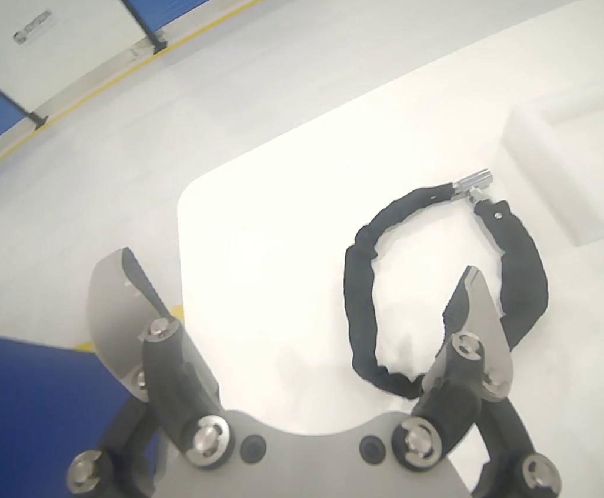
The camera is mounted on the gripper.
Give me the depth of the spot at pixel (560, 100).
=> approx. 277 millimetres
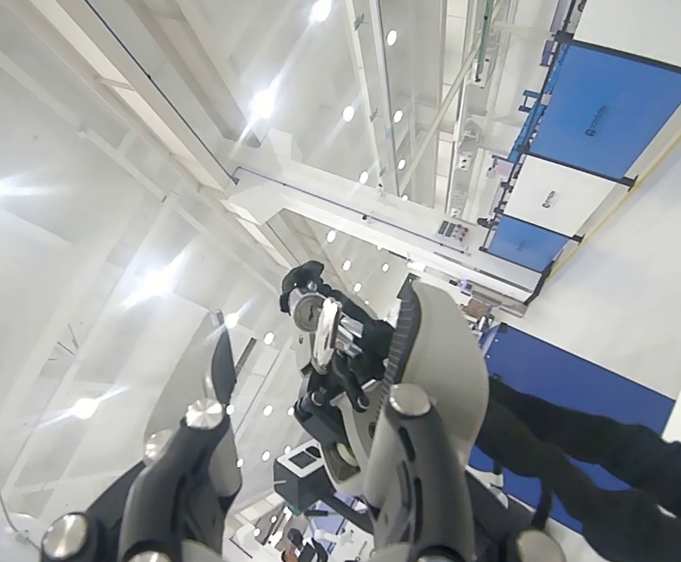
Give me the depth of the spot at pixel (585, 32).
=> approx. 3026 millimetres
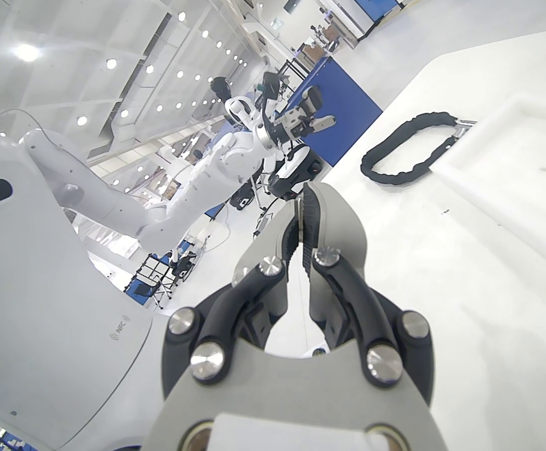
Give me the depth of the spot at pixel (411, 99).
=> approx. 596 millimetres
